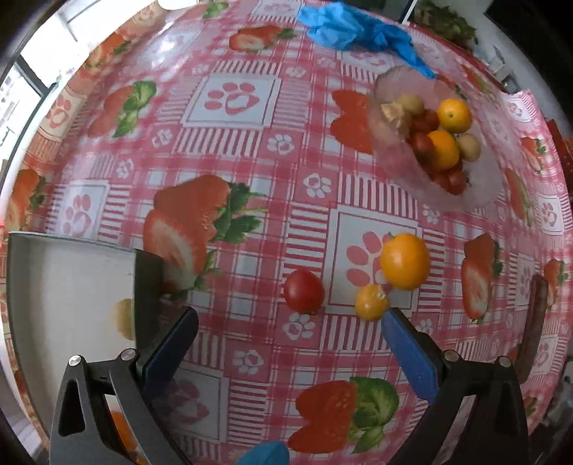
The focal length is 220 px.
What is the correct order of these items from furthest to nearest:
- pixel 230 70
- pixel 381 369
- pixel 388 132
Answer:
pixel 230 70
pixel 381 369
pixel 388 132

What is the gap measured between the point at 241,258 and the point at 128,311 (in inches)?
3.31

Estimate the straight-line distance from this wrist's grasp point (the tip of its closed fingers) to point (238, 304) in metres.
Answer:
0.033

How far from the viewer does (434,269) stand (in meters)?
0.153

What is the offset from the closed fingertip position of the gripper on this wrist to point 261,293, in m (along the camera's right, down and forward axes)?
(-0.017, -0.003, 0.009)

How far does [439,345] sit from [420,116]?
0.201 metres

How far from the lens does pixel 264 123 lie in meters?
0.158

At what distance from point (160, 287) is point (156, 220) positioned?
0.048 metres

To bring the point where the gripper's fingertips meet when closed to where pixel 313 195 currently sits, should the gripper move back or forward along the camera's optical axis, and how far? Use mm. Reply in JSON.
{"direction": "forward", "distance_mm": 22}

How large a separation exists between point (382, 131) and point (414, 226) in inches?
3.18

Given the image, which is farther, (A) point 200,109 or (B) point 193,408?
(A) point 200,109

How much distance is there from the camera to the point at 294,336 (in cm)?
13.7

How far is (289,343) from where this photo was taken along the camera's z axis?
13.6 centimetres

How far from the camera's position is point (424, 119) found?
0.479ft

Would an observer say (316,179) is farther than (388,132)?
Yes

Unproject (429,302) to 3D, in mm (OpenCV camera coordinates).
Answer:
(113, 47, 148)

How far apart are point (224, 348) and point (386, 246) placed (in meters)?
0.126

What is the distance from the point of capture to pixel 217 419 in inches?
4.78

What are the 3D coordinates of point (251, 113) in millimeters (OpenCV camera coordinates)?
(-31, -108, 159)

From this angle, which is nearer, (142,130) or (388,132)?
(388,132)

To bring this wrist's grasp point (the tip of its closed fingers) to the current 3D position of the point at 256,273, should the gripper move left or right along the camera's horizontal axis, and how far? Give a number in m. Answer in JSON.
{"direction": "left", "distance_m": 0.021}

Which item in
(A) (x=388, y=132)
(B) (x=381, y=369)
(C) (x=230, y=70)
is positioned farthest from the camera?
(C) (x=230, y=70)

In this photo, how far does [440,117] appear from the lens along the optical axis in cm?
13.5

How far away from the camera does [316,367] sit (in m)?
0.135

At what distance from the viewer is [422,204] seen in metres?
0.160

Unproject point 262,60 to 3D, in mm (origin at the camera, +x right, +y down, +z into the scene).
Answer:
(-28, -193, 172)

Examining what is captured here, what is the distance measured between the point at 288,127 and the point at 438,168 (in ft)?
0.412
